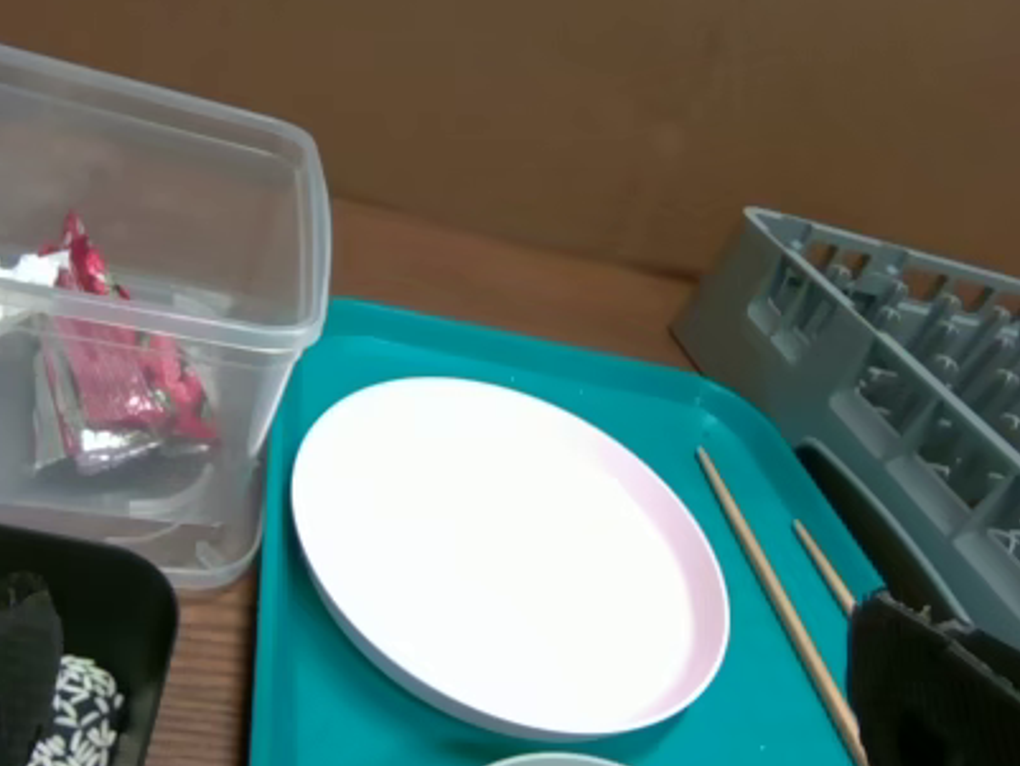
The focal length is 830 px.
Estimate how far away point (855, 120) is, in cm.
65.9
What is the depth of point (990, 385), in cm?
62.2
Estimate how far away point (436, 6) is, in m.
0.55
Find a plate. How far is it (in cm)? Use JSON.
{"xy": [510, 553], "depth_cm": 35.0}
